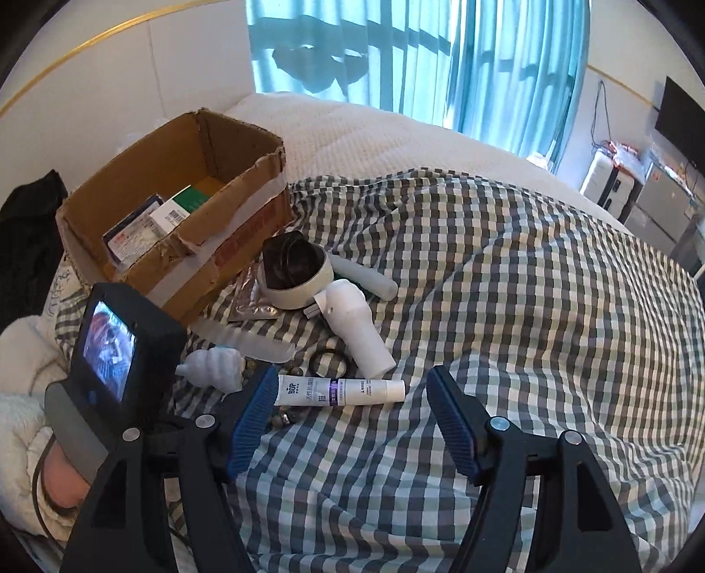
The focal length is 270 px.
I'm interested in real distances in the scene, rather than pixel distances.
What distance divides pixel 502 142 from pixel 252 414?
2.269 m

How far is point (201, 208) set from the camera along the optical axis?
0.213 metres

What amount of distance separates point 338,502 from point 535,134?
2196mm

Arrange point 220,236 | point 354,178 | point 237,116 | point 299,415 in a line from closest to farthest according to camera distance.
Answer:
point 299,415 → point 220,236 → point 354,178 → point 237,116

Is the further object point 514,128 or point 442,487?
point 514,128

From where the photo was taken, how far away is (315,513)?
0.140 meters

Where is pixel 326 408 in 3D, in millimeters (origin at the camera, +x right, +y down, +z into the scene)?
(-24, 109, 228)

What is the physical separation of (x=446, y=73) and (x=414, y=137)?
1.717 m

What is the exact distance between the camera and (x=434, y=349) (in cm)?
25.3

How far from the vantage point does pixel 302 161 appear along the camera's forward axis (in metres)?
0.434

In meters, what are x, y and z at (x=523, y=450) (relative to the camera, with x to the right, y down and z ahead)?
(0.049, 0.047, 0.057)

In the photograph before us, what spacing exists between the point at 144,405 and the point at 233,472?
0.088 m

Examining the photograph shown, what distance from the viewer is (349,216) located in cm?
36.2

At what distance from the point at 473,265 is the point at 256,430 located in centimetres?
23.9

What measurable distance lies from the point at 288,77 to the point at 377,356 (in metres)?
1.130

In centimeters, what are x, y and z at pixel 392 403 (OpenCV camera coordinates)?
(3.5, 10.1, 22.2)

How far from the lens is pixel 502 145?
65.67 inches

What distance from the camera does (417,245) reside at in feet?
0.933

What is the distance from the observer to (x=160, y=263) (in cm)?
19.8

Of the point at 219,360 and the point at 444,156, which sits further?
the point at 444,156

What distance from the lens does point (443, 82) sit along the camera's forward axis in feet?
4.912

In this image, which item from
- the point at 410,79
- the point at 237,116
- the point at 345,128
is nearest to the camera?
the point at 345,128

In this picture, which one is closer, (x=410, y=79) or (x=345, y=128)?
(x=345, y=128)
